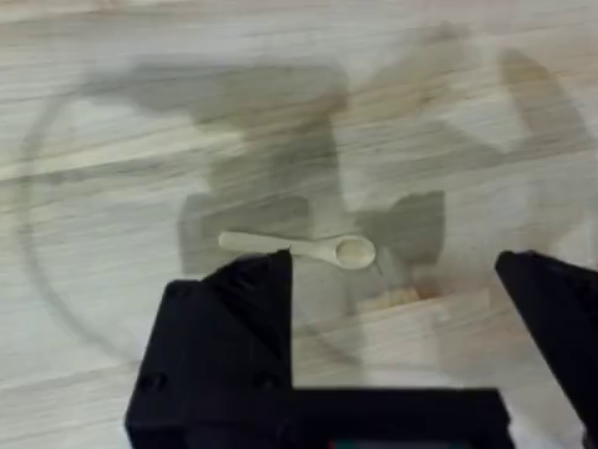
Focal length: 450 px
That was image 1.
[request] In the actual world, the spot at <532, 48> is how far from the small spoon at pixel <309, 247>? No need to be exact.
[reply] 9 inches
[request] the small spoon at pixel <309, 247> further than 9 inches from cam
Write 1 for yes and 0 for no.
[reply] 1
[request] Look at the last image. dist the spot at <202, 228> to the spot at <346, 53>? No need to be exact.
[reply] 6 inches
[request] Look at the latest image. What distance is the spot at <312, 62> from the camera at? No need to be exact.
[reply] 12 inches
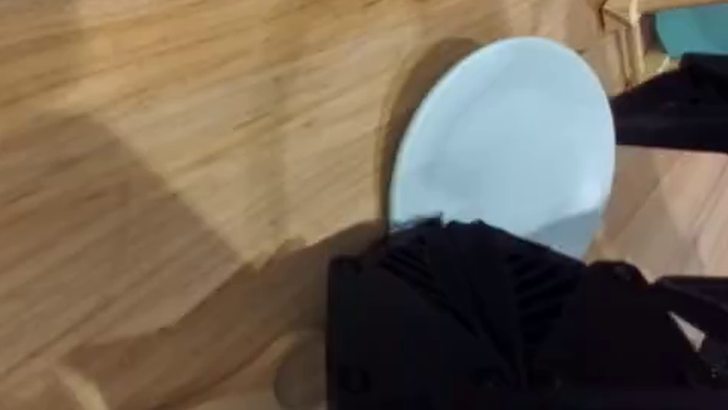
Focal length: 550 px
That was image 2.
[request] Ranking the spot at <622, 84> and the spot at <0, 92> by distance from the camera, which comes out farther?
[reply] The spot at <622, 84>
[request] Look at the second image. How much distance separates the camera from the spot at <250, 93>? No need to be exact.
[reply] 6 inches
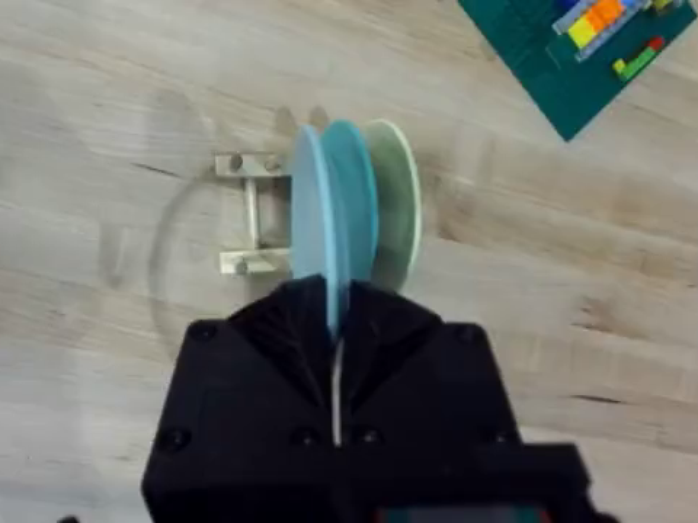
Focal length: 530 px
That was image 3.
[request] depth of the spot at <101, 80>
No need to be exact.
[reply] 14 inches
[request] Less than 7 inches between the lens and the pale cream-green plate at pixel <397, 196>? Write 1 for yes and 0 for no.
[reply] 0
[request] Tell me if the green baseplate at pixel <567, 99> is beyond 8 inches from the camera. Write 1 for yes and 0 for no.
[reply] 1
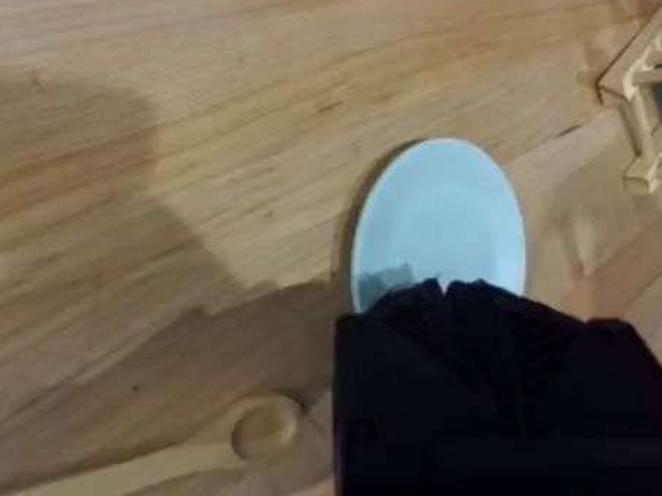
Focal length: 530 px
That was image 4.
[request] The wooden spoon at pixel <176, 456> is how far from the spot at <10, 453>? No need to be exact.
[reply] 2 inches
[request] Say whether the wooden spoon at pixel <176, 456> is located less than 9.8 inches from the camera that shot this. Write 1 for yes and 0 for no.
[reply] 1
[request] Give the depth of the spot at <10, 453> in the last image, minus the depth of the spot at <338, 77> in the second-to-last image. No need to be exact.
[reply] -10 inches
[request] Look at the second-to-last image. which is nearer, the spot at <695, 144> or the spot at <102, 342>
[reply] The spot at <102, 342>
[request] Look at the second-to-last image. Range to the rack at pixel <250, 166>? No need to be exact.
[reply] 15 inches
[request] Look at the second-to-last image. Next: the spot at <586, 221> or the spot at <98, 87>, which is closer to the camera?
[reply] The spot at <98, 87>
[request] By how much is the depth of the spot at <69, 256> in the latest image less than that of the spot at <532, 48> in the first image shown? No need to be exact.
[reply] 7 inches
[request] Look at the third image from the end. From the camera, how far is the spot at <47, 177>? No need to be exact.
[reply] 4 inches
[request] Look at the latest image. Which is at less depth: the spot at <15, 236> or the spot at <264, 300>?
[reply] The spot at <15, 236>
